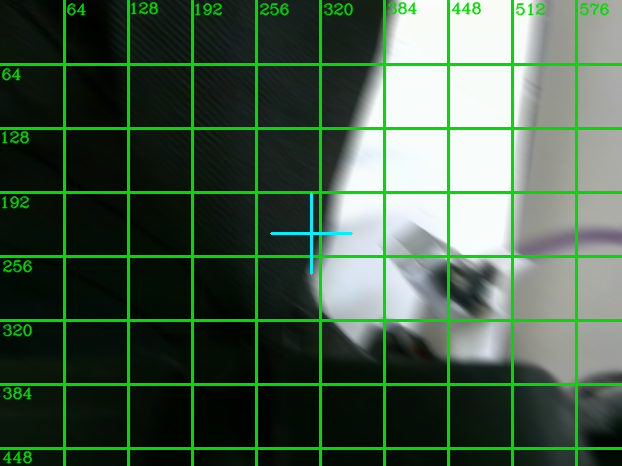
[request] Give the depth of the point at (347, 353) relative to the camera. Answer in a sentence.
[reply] From the viewpoint of this photo, the point at (347, 353) is 81 mm away.
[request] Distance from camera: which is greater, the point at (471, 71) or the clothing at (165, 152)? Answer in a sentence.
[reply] From the camera's viewpoint, the farther of the point at (471, 71) and the clothing at (165, 152) is the point at (471, 71).
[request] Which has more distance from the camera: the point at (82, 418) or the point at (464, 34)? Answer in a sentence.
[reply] In terms of distance to the camera, between the point at (464, 34) and the point at (82, 418) the larger belongs to the point at (464, 34).
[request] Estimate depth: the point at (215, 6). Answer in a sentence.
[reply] The z-distance from the camera to the point at (215, 6) is 91 mm.
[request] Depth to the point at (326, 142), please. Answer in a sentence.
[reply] Seen from the camera, the point at (326, 142) lies at a depth of 107 mm.
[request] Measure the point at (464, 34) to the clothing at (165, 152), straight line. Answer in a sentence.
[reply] The distance separating the point at (464, 34) and the clothing at (165, 152) is roughly 430 mm.
